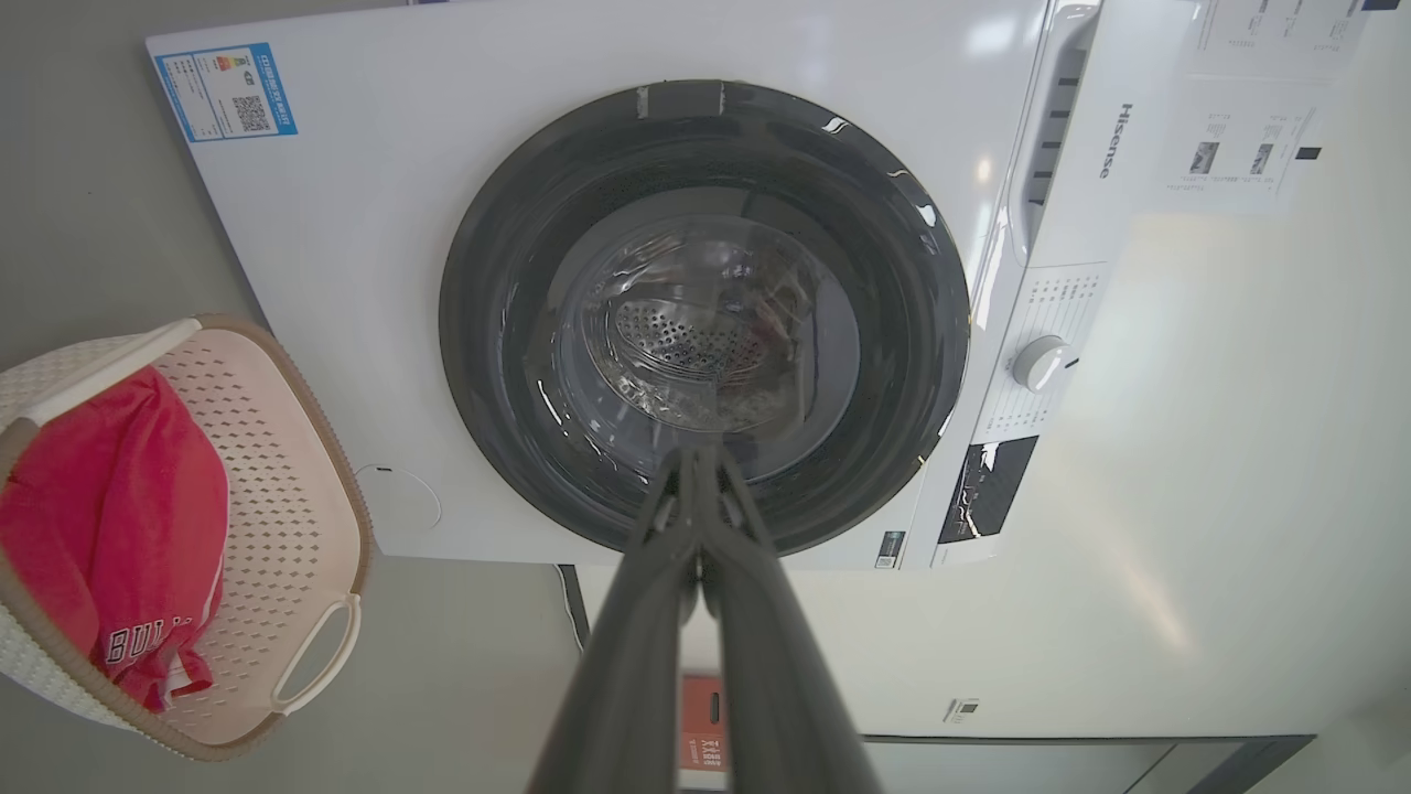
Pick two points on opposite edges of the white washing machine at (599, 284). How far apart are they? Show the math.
Actual size ~ 86.6 cm
Opposite edges: (252, 284), (1103, 284)
Size in pixels = 1103 - 252 = 851 px
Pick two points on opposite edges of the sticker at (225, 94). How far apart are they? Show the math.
Actual size ~ 7.1 cm
Opposite edges: (220, 49), (231, 138)
Size in pixels = sqrt((231 - 220)**2 + (138 - 49)**2) = 90 px
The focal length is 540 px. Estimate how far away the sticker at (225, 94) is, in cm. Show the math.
Depth = focal length * actual size / size in pixels = 540 * 7.1 / 90 = 42.6 cm
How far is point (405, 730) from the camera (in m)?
0.85
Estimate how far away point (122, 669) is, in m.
0.37
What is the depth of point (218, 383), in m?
0.45
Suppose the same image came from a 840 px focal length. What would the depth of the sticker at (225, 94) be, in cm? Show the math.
Depth = focal length * actual size / size in pixels = 840 * 7.1 / 90 = 66.3 cm
